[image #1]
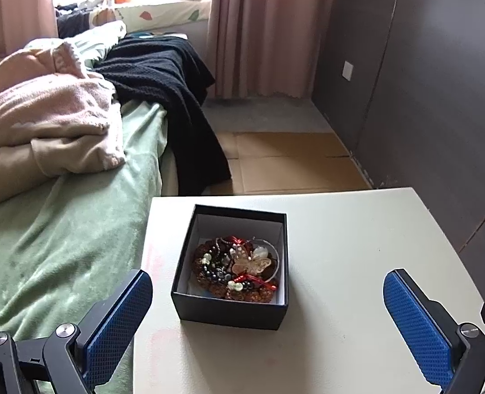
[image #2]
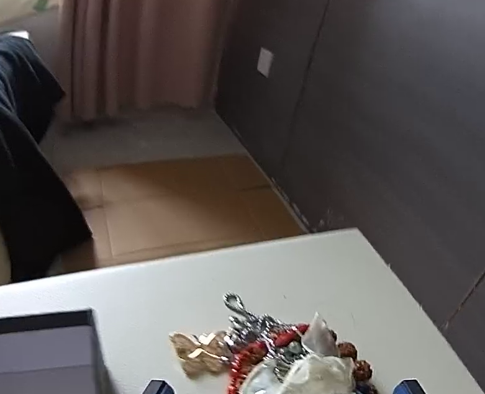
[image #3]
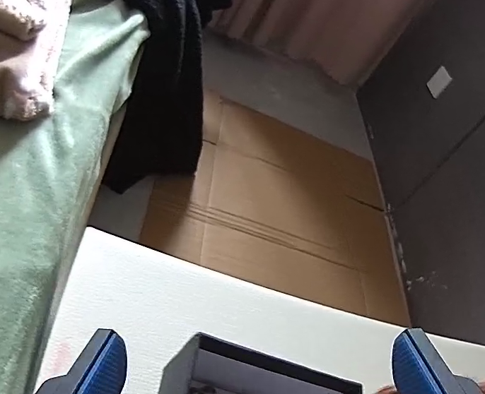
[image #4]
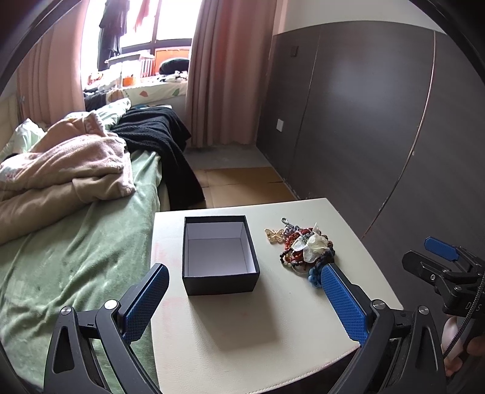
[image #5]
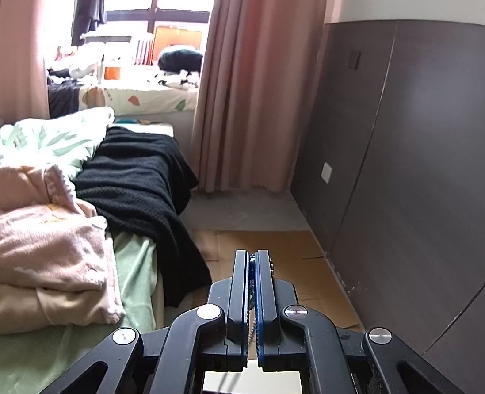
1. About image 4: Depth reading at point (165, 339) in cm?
The camera is 19.1 cm from point (165, 339).
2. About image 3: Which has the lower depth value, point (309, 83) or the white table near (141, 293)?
The white table near (141, 293) is closer to the camera.
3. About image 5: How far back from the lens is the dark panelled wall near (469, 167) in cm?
Around 55.7 cm.
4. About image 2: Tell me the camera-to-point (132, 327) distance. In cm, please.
Point (132, 327) sits about 25.8 cm away.
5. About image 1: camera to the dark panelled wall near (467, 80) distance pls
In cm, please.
It's 53.5 cm away.
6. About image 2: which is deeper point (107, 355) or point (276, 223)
Point (276, 223) is further away.
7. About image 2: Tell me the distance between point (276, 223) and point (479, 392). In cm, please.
I get 89.4 cm.
